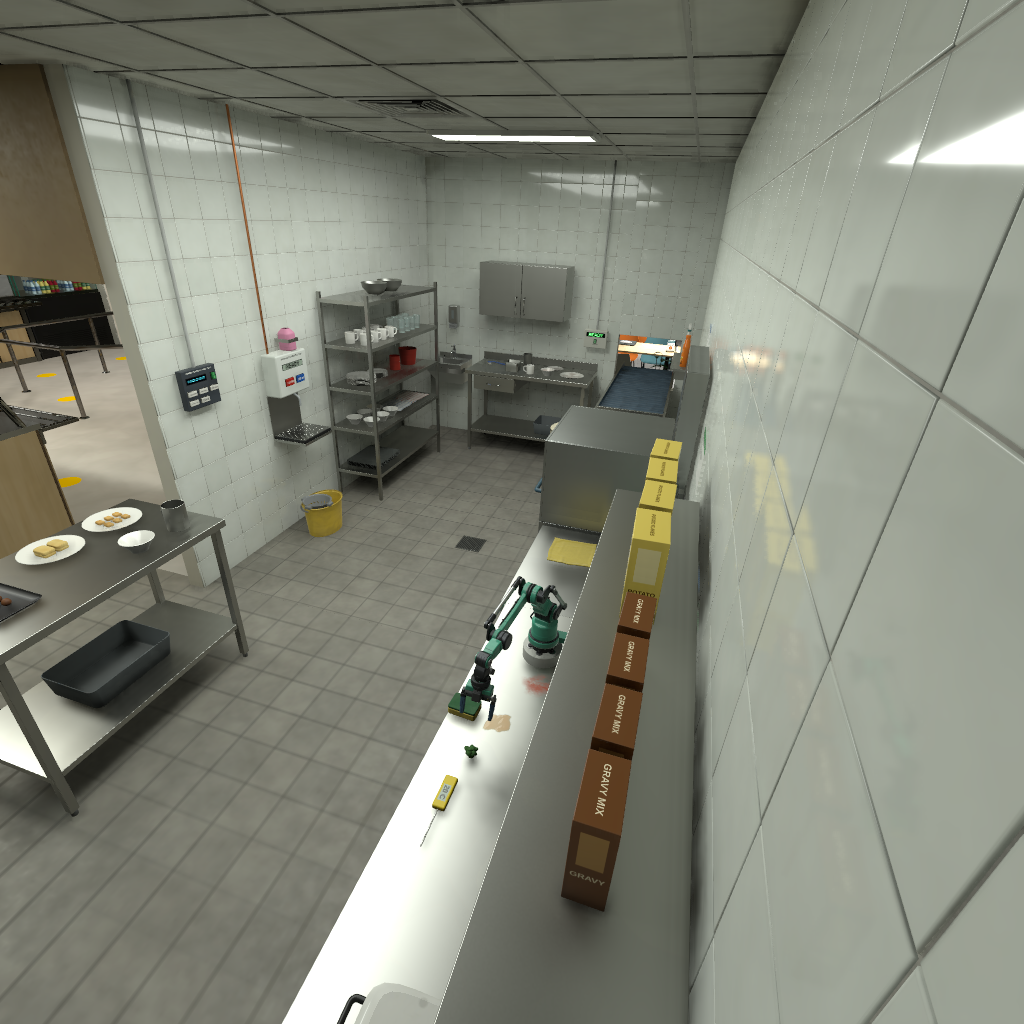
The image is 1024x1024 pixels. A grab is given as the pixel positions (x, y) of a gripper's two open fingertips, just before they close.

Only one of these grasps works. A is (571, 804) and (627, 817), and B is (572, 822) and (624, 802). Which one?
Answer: A

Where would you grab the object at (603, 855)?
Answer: [[570, 795], [631, 813]]

